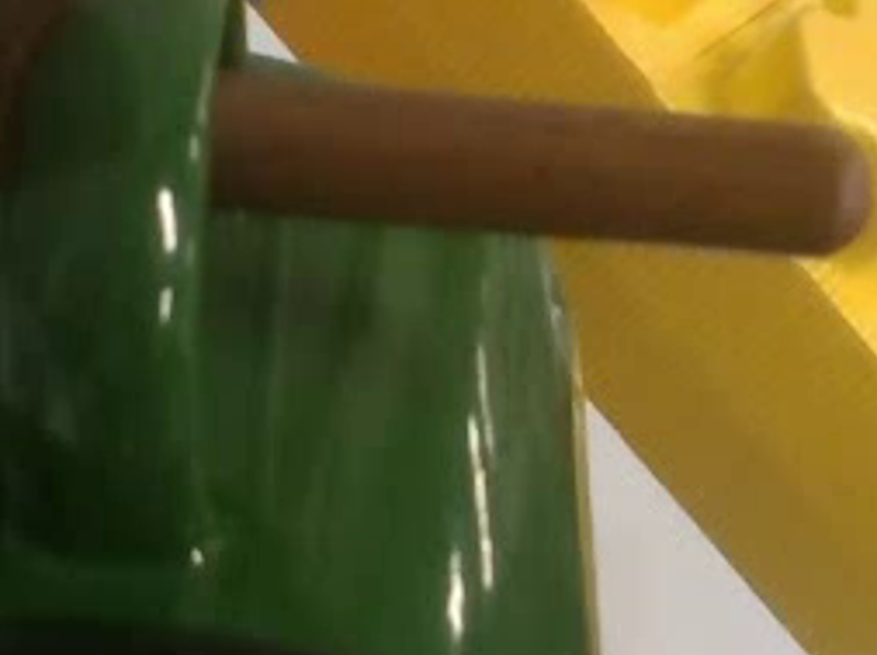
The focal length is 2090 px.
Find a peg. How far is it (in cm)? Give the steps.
Pixel: (525, 171)
Opposite edges: (212, 134), (871, 193)
Size in the image = √((871 - 212)² + (193 - 134)²) = 662 px
Physical size ≈ 4.3 cm
Distance = focal length × physical size / size in the image = 2090 × 4.3 / 662 = 13.6 cm
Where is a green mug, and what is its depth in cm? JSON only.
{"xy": [213, 556], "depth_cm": 14.0}
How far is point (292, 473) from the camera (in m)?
0.146
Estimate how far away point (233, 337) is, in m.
0.151
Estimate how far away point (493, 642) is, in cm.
15.0
